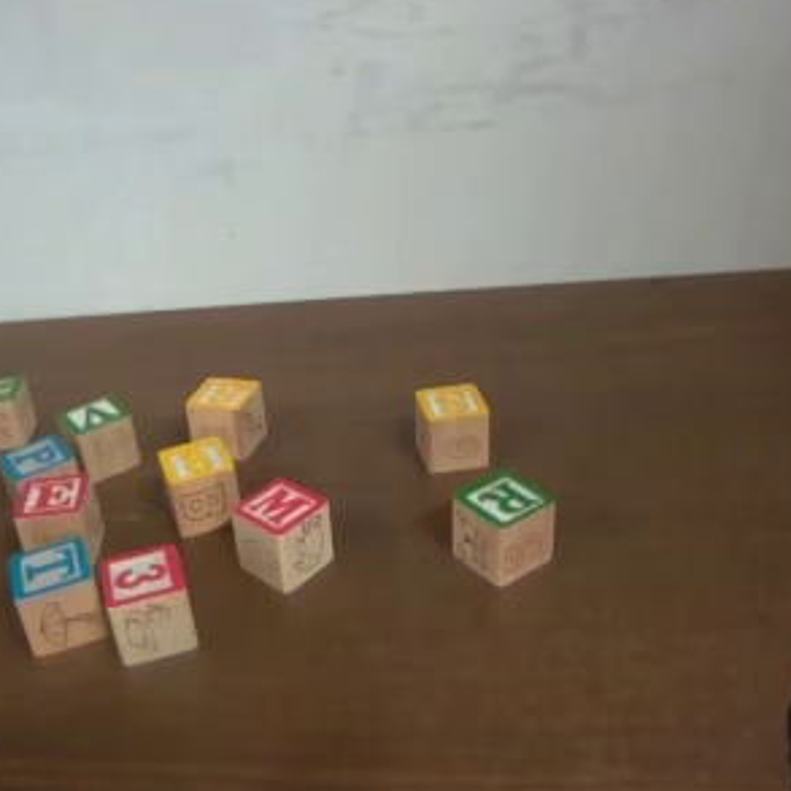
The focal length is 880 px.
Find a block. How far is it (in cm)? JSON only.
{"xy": [506, 508], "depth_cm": 35.1}
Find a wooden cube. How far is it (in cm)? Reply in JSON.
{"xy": [147, 595], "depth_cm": 32.6}
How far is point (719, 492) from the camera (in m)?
0.395
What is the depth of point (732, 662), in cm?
31.0
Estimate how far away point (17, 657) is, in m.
0.346
